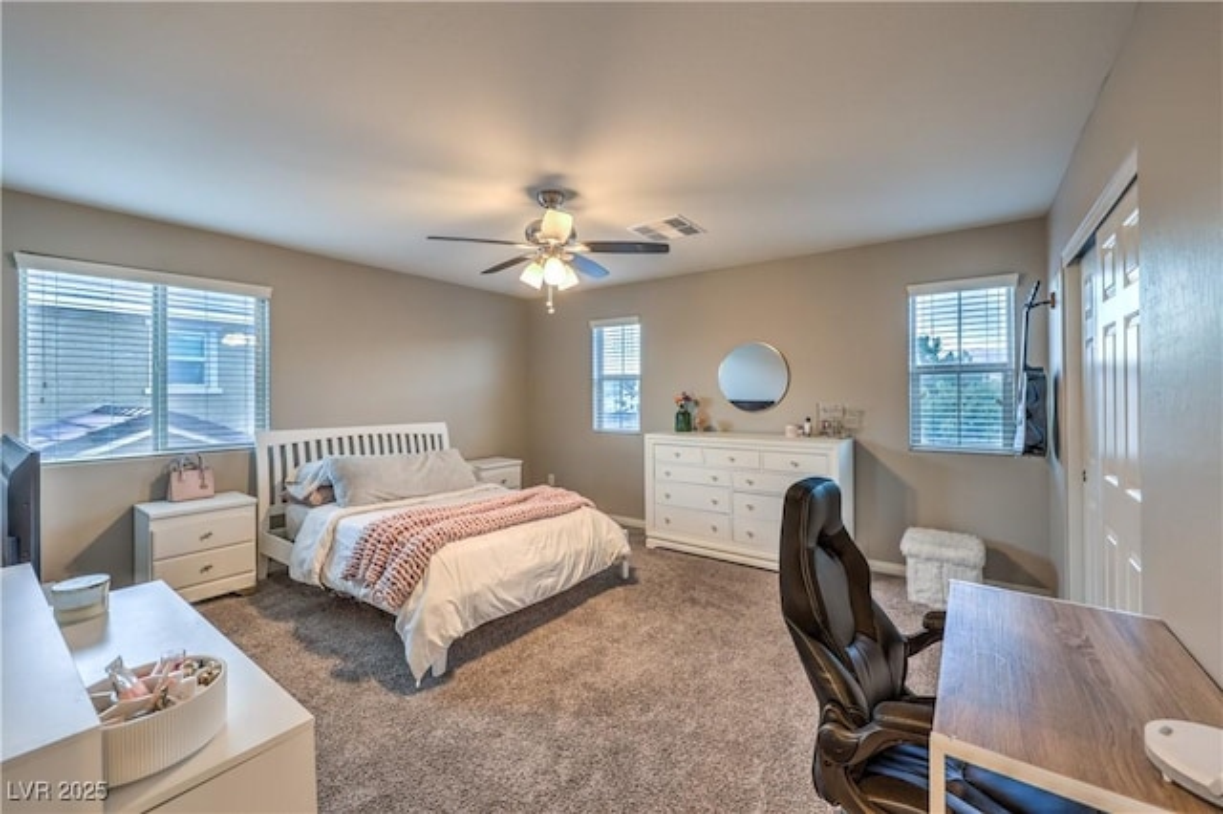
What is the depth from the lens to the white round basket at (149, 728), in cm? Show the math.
Opposite edges: (88, 694), (227, 694)
Actual size across the view: about 28.5 cm
Apparent size = 227 - 88 = 139 px
Focal length: about 530 px
Depth = focal length * actual size / apparent size = 530 * 28.5 / 139 = 108.7 cm
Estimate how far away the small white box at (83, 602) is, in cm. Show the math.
Opposite edges: (48, 597), (108, 597)
Actual size across the view: about 20.7 cm
Apparent size = 108 - 48 = 60 px
Depth = focal length * actual size / apparent size = 530 * 20.7 / 60 = 182.8 cm
